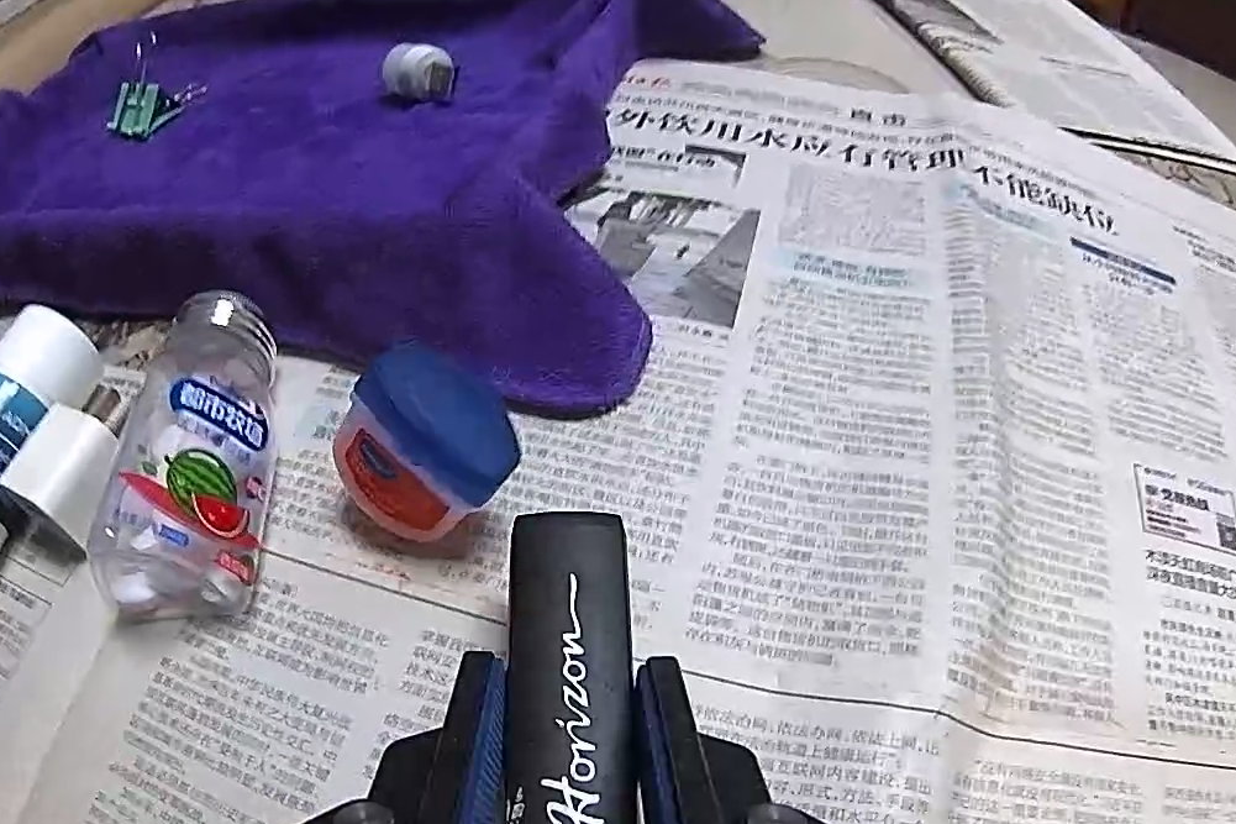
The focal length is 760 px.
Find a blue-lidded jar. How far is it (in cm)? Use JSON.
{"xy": [425, 447], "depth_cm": 14.6}
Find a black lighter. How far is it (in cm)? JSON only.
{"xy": [569, 731], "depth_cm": 11.0}
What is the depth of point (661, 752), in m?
0.093
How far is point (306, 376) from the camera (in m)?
0.204
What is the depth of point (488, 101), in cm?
27.8
